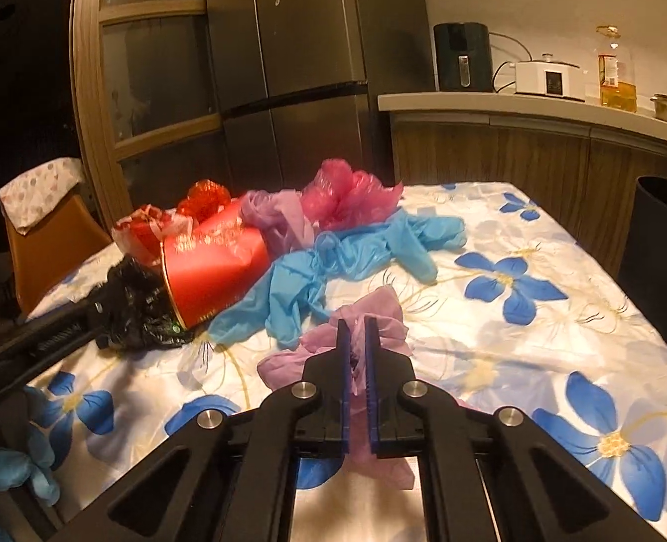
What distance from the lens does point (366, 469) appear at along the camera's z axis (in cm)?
12.7

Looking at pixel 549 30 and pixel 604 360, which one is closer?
pixel 604 360

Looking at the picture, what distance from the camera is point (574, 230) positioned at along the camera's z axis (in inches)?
26.64

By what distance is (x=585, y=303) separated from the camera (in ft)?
0.615

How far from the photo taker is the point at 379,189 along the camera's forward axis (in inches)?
11.37

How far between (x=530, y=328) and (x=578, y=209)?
0.744m

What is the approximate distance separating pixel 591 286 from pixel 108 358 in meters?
0.423

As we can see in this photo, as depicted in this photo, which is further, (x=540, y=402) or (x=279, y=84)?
(x=279, y=84)

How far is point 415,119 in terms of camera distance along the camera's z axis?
824 millimetres

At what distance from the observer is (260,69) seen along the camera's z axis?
0.894 meters

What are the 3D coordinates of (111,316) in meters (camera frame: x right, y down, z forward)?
(-0.167, 0.036, 0.186)

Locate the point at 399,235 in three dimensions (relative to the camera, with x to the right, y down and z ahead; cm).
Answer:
(5.6, -3.0, 25.9)

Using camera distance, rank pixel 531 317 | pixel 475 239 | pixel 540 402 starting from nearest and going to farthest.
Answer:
pixel 540 402, pixel 531 317, pixel 475 239

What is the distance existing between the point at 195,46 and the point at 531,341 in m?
1.570

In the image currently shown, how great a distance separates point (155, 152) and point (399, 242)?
1.197 m

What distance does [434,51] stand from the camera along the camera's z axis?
3.596 feet

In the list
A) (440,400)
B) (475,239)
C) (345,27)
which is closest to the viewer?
(440,400)

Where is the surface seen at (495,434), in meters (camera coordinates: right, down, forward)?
(0.039, 0.042, 0.061)

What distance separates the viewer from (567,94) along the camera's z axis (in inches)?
25.56

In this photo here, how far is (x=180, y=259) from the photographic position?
8.29 inches

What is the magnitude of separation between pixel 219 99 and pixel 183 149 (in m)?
0.263

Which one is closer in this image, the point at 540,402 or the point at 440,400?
the point at 440,400

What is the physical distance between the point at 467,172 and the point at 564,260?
0.650 m
